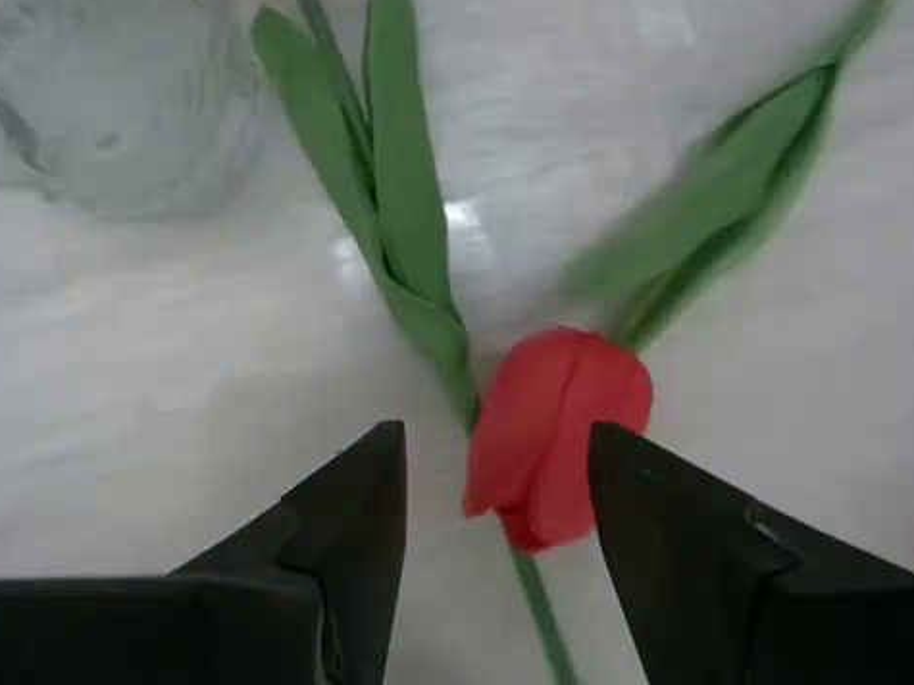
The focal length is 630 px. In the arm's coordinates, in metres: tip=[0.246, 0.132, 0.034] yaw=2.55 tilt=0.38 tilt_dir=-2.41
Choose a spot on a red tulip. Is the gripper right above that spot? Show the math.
Red tulip: at (557, 435)
Spot straight below the gripper: (489, 445)
Offset right in the picture ≈ 0.013 m
Offset up in the picture ≈ 0.003 m
Picture right, in the arm's axes = (cos(yaw), sin(yaw)) = (cos(2.55), sin(2.55)) = (-0.830, 0.558)
Picture up, in the arm's axes = (-sin(yaw), cos(yaw)) = (-0.558, -0.830)
Move = offset right × picture right + offset up × picture up = 0.013 × (-0.830, 0.558) + 0.003 × (-0.558, -0.830) = (-0.012, 0.005) m
Goal = tip + move = (0.246, 0.132) + (-0.012, 0.005) = (0.234, 0.137) m
Distance to move = √((-0.012)² + 0.005²) = 0.013 m
Lined up (within 0.02 m)? 0.013 < 0.02, so yes
